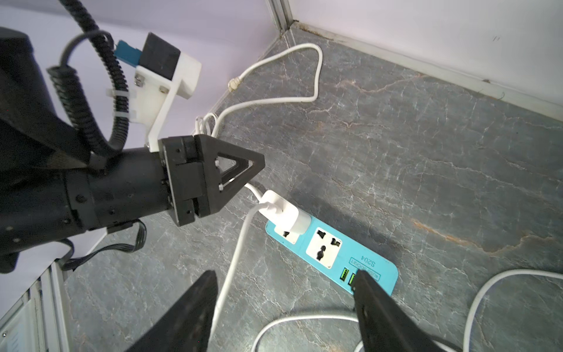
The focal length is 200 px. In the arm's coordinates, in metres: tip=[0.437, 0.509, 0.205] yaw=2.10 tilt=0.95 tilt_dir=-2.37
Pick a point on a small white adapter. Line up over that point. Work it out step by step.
Small white adapter: pixel (290, 219)
Spot straight below the gripper: (326, 278)
Error right in the image ≈ -0.026 m
Error up in the image ≈ 0.055 m
Image right, in the arm's axes = (cos(yaw), sin(yaw)) = (cos(2.10), sin(2.10)) = (-0.505, 0.863)
Image up, in the arm's axes = (-sin(yaw), cos(yaw)) = (-0.863, -0.505)
Move = error right · image right + error up · image up = -0.026 · (-0.505, 0.863) + 0.055 · (-0.863, -0.505) = (-0.034, -0.050) m
New position = tip + move = (0.437, 0.509) + (-0.034, -0.050) = (0.403, 0.459) m
Length of the move = √((-0.034)² + (-0.050)²) = 0.060 m
Lined up to begin with (within 0.02 m)? 0.060 ≥ 0.02, so no
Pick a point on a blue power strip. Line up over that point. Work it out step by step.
Blue power strip: pixel (354, 257)
Spot straight below the gripper: (326, 278)
Error right in the image ≈ 0.036 m
Error up in the image ≈ 0.020 m
Image right, in the arm's axes = (cos(yaw), sin(yaw)) = (cos(2.10), sin(2.10)) = (-0.505, 0.863)
Image up, in the arm's axes = (-sin(yaw), cos(yaw)) = (-0.863, -0.505)
Move = error right · image right + error up · image up = 0.036 · (-0.505, 0.863) + 0.020 · (-0.863, -0.505) = (-0.035, 0.021) m
New position = tip + move = (0.437, 0.509) + (-0.035, 0.021) = (0.402, 0.530) m
Length of the move = √((-0.035)² + 0.021²) = 0.041 m
Lined up to begin with (within 0.02 m)? 0.041 ≥ 0.02, so no
